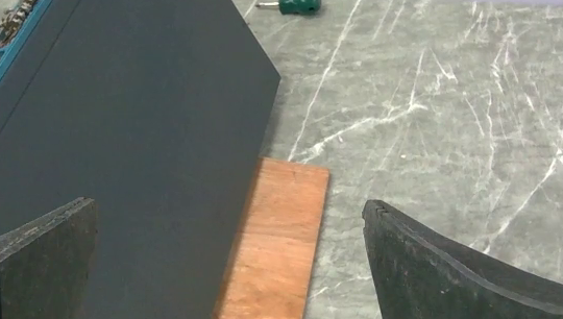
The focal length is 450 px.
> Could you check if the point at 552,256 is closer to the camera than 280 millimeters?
nope
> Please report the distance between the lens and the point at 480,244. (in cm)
50.7
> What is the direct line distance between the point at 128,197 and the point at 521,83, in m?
0.516
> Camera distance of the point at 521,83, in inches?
23.8
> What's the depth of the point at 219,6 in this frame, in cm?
45.9
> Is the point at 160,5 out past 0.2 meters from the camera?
yep
